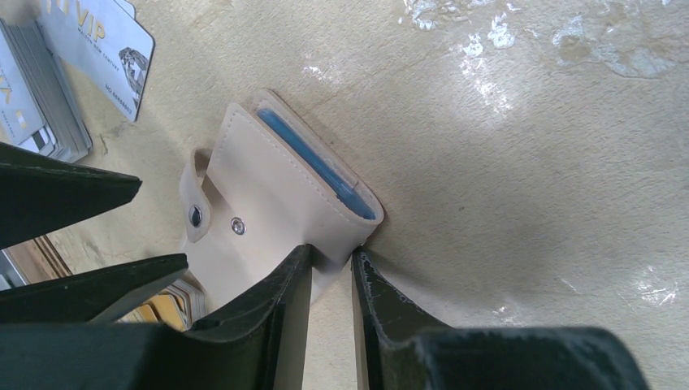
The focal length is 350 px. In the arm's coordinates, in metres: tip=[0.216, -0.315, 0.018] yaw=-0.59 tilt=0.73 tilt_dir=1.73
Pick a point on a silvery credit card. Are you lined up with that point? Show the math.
Silvery credit card: at (94, 36)
Going straight down, the gripper lands at: (331, 255)
Offset right in the picture ≈ -0.160 m
Offset up in the picture ≈ 0.094 m
Picture right, in the arm's axes = (cos(yaw), sin(yaw)) = (cos(-0.59), sin(-0.59)) = (0.831, -0.556)
Picture up, in the arm's axes = (-sin(yaw), cos(yaw)) = (0.556, 0.831)
Move = offset right × picture right + offset up × picture up = -0.160 × (0.831, -0.556) + 0.094 × (0.556, 0.831) = (-0.081, 0.167) m
Goal = tip + move = (0.216, -0.315) + (-0.081, 0.167) = (0.135, -0.148) m
Distance to move = √((-0.081)² + 0.167²) = 0.186 m
Lined up (within 0.02 m)? 0.186 ≥ 0.02, so no
